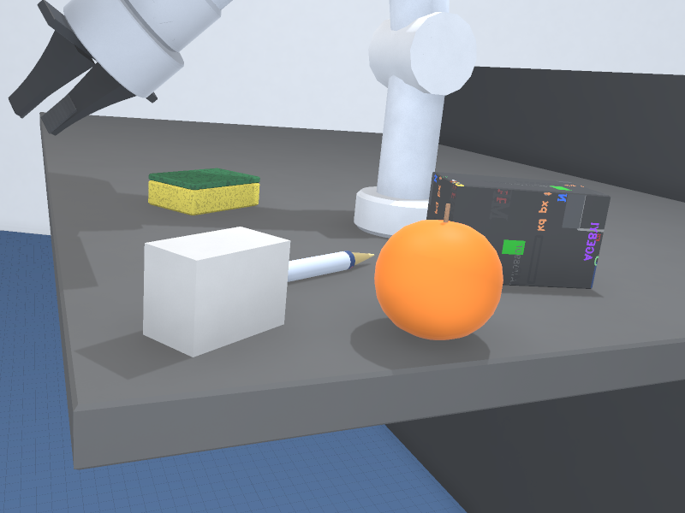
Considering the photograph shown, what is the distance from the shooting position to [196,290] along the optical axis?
1.010 feet

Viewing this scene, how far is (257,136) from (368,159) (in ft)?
1.06

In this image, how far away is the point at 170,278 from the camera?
0.32 metres

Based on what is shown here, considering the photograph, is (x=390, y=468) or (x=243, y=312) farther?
(x=390, y=468)

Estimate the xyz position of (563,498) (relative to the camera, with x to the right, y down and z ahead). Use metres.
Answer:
(0.431, 0.471, 1.283)

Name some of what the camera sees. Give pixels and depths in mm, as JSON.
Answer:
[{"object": "box", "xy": [528, 225], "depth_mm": 476}, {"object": "sponge", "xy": [203, 191], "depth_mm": 613}, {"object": "block", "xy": [214, 288], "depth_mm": 317}]

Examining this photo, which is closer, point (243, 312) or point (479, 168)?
point (243, 312)

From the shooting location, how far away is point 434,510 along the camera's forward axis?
5.159ft

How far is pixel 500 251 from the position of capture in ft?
1.57

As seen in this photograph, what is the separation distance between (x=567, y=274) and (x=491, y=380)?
175 millimetres

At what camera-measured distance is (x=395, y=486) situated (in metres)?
1.65

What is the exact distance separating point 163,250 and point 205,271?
2.4cm

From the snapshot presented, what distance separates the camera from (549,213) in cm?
47.6

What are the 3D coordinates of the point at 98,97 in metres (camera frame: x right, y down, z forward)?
(-0.175, -0.114, 0.474)

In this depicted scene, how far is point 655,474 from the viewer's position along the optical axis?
1089mm

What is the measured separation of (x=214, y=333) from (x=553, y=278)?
27.7 cm

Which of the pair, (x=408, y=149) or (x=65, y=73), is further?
(x=408, y=149)

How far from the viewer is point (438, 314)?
0.34m
